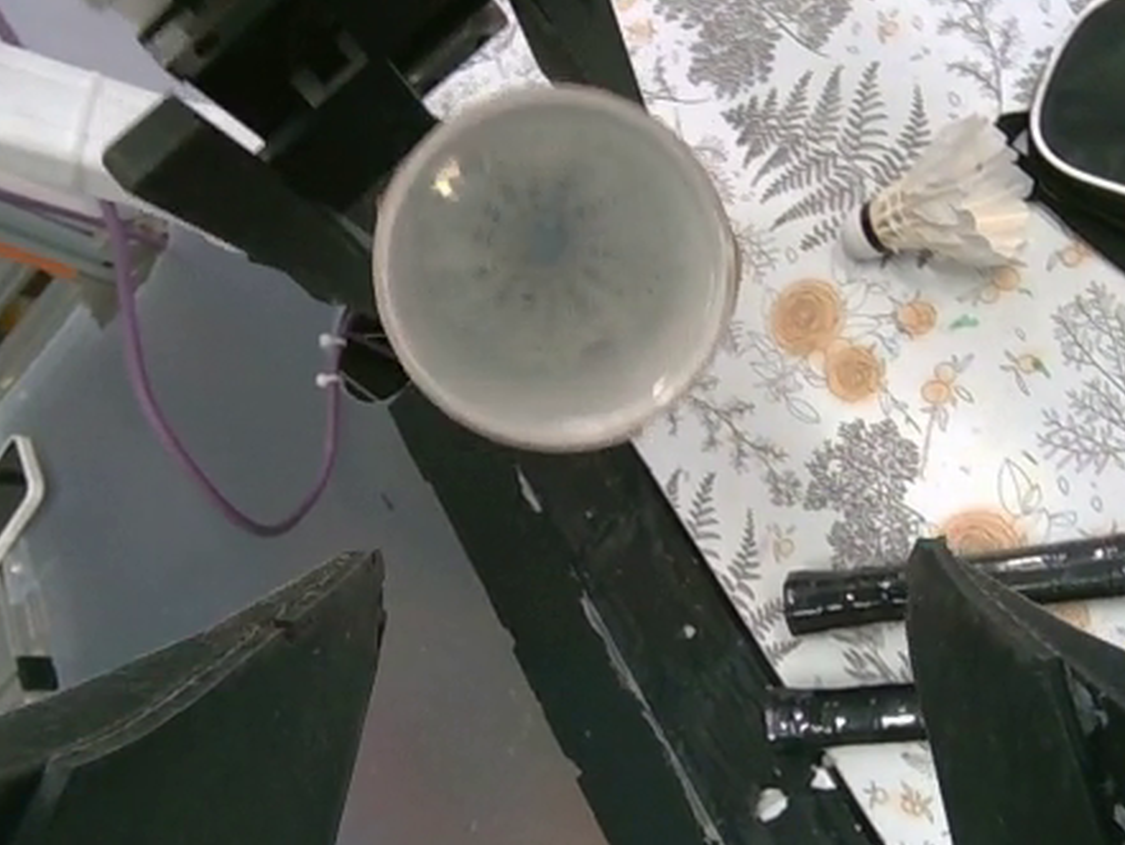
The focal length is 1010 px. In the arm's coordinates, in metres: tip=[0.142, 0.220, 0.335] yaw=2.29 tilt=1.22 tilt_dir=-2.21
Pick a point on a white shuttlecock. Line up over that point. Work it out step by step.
White shuttlecock: pixel (955, 208)
Where the gripper would land: (1040, 674)
Gap right in the picture ≈ -0.006 m
Gap up in the picture ≈ 0.193 m
Picture right, in the arm's axes = (cos(yaw), sin(yaw)) = (cos(2.29), sin(2.29)) = (-0.659, 0.752)
Picture up, in the arm's axes = (-sin(yaw), cos(yaw)) = (-0.752, -0.659)
Move = gap right * picture right + gap up * picture up = -0.006 * (-0.659, 0.752) + 0.193 * (-0.752, -0.659) = (-0.141, -0.132) m
Target = tip + move = (0.142, 0.220) + (-0.141, -0.132) = (0.001, 0.088) m
Length of the move = sqrt((-0.141)^2 + (-0.132)^2) = 0.193 m
Already lined up (within 0.02 m)? 0.193 >= 0.02, so no
